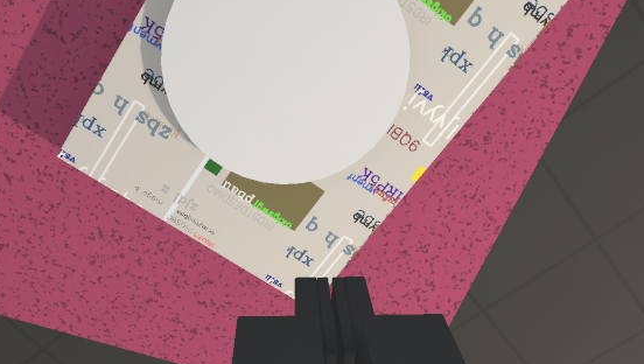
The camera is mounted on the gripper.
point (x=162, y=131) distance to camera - 203 mm.
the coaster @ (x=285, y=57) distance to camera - 193 mm.
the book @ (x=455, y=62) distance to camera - 202 mm.
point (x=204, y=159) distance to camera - 208 mm.
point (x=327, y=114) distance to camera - 201 mm.
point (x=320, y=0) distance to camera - 188 mm.
